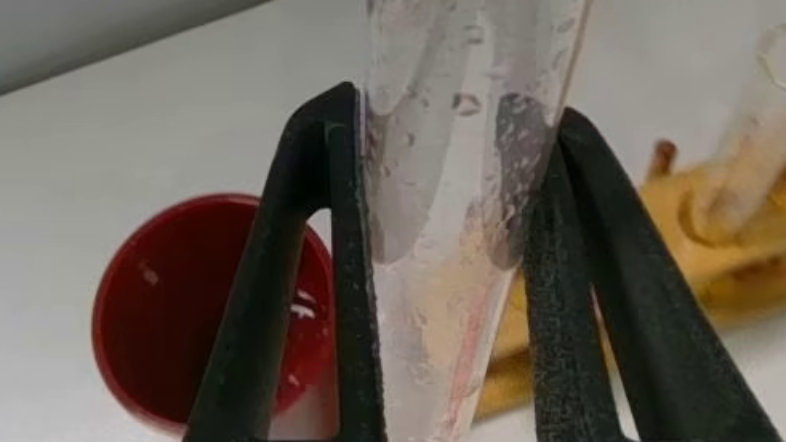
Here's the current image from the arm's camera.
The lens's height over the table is 40.0 centimeters.
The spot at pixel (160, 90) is 0.0 centimeters above the table.
